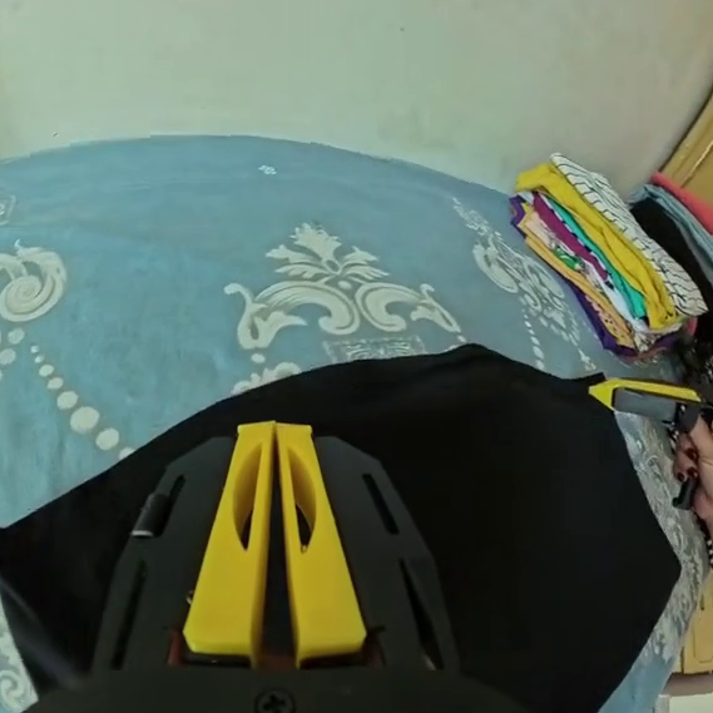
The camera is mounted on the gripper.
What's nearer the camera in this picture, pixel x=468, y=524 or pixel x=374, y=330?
Pixel x=468, y=524.
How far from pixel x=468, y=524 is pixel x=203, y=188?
About 63.4 centimetres.
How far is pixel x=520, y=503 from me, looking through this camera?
About 40.5 centimetres.
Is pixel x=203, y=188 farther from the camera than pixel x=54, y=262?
Yep.
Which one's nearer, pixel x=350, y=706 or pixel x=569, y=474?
Pixel x=350, y=706.
